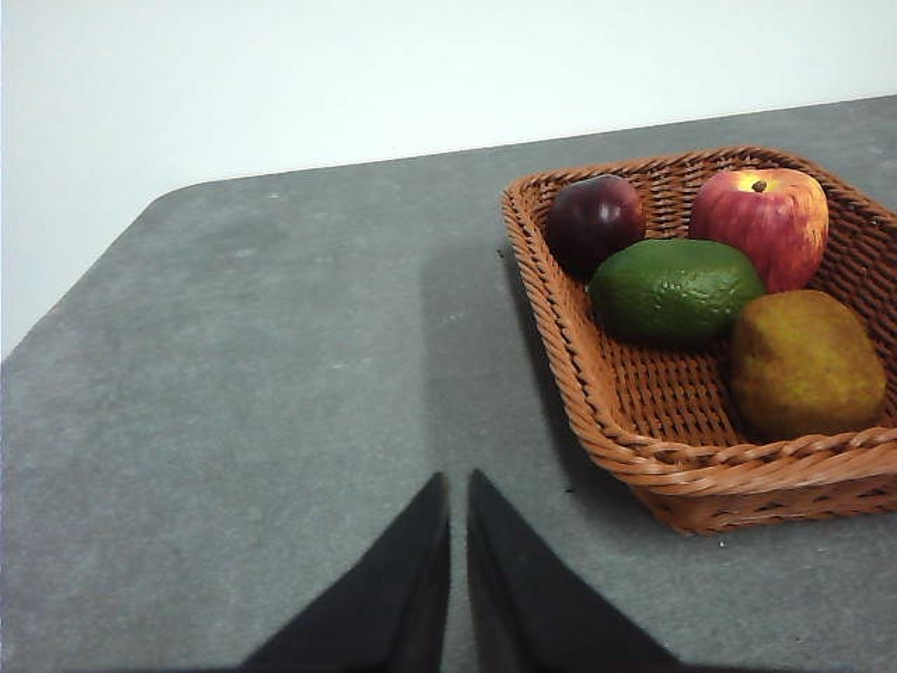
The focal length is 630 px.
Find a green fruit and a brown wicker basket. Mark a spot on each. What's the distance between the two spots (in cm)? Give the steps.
Green fruit: pixel (676, 289), depth ≈ 31.0 cm
Brown wicker basket: pixel (660, 447), depth ≈ 21.6 cm
Difference in the image plane ≈ 7.1 cm
Depth difference = 31.0 − 21.6 = 9.4 cm
Total distance = √(difference in the image plane² + depth difference²) = √(7.1² + 9.4²) = 11.8 cm
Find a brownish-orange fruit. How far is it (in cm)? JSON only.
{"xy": [805, 362], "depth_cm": 25.9}
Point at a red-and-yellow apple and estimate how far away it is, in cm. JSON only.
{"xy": [757, 222], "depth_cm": 32.8}
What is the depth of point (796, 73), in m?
0.688
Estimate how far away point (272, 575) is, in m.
0.256
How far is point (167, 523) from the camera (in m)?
0.285
